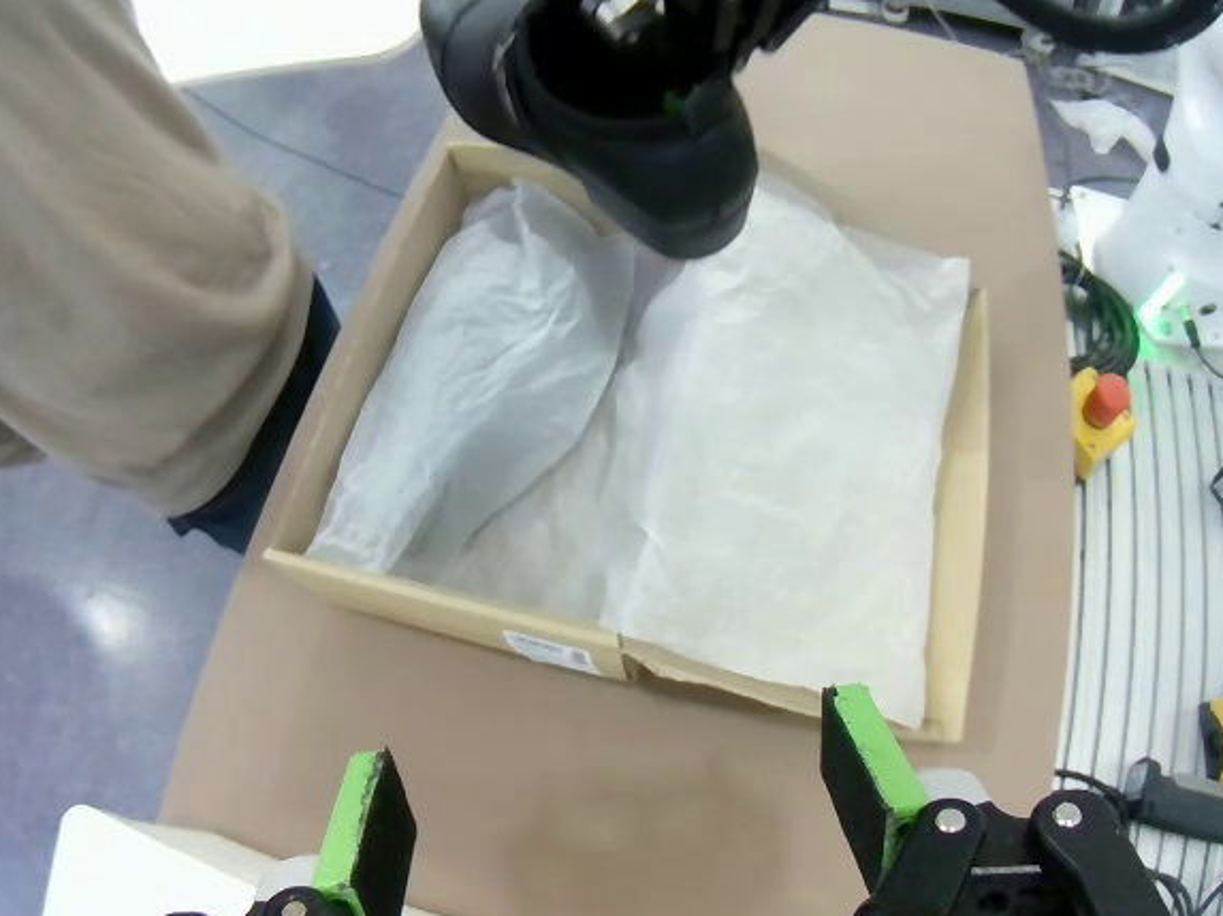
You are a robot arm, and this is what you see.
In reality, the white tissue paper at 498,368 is 142 millimeters wide.
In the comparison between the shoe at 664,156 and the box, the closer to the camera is the shoe.
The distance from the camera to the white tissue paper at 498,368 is 477 millimeters.
